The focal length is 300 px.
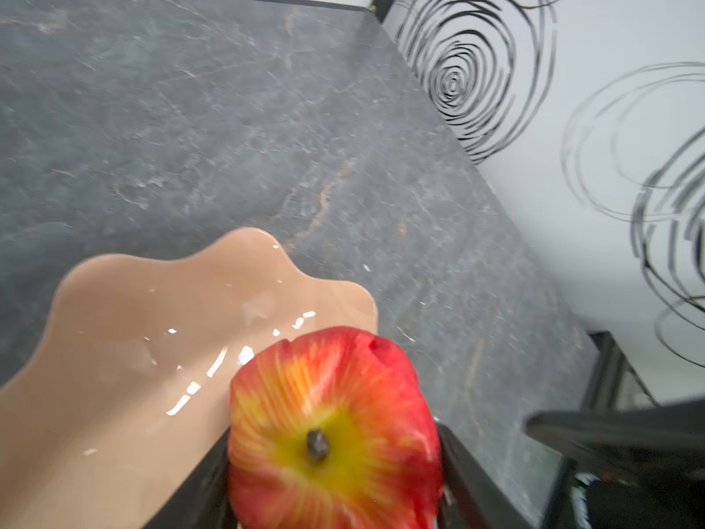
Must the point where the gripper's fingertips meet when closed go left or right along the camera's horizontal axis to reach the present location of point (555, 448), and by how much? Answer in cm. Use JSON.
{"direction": "right", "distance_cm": 9.8}

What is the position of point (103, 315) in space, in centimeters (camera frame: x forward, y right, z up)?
(16.5, -14.5, -2.8)

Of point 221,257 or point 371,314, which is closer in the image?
point 221,257

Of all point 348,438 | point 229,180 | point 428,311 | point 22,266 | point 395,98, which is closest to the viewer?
point 348,438

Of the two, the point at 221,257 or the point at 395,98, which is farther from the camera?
the point at 395,98

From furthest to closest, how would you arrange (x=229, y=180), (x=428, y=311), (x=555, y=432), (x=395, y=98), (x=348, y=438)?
(x=395, y=98) > (x=428, y=311) > (x=229, y=180) > (x=555, y=432) > (x=348, y=438)

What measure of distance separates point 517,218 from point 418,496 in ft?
2.022

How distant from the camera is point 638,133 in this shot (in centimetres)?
44.2

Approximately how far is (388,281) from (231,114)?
248mm

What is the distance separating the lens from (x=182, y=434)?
7.64 inches

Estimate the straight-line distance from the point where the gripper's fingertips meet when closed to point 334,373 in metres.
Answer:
0.029

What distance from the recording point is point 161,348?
0.638 ft

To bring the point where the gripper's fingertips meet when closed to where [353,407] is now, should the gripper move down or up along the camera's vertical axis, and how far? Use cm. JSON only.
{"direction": "up", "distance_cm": 1.8}

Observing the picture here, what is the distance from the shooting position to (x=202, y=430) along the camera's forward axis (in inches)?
7.95

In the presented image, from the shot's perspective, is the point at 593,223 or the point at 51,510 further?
the point at 593,223

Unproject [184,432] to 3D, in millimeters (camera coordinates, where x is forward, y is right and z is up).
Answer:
(195, -116, -108)

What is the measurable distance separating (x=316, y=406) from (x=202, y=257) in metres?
0.158

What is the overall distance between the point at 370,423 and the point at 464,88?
0.644m

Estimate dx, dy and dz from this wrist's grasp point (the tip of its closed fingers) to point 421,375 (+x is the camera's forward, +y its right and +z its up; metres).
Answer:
(0.226, 0.079, -0.060)

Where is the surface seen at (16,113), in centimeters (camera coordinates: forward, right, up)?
(22.0, -26.4, 11.1)

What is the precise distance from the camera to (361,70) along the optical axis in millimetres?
481

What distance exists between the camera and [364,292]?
234mm

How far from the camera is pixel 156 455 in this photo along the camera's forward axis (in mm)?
182

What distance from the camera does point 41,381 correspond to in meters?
0.143

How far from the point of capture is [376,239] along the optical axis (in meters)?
0.361

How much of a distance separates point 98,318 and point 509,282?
49.0 centimetres

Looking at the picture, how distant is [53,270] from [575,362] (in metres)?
0.635
